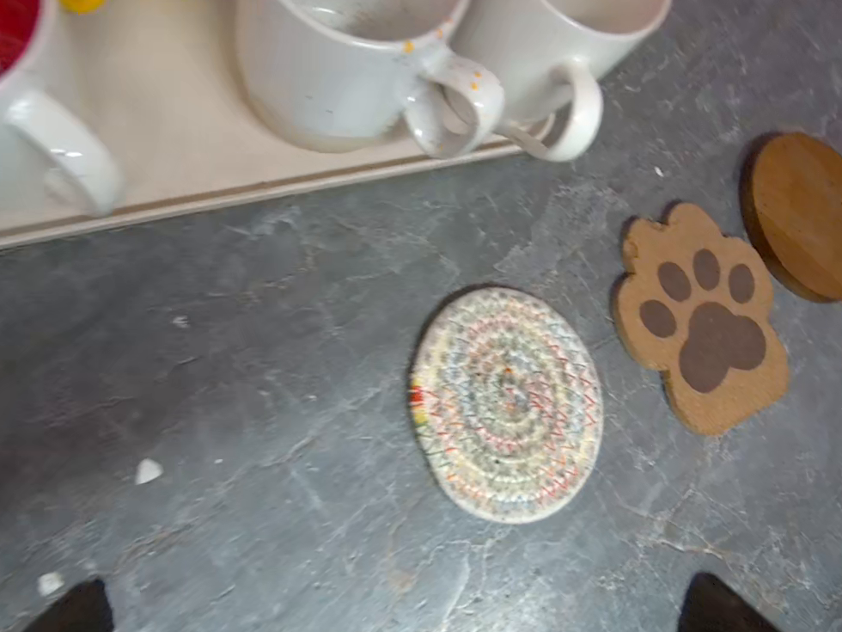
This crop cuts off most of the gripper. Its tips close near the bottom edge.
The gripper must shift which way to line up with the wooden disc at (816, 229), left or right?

right

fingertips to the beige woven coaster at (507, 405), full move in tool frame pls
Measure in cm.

right by 5.8cm, then down by 9.3cm, then forward by 16.9cm

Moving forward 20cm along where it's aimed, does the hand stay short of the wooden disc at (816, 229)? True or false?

true

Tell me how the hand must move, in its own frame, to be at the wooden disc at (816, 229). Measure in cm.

right by 28.0cm, then down by 5.5cm, then forward by 28.8cm

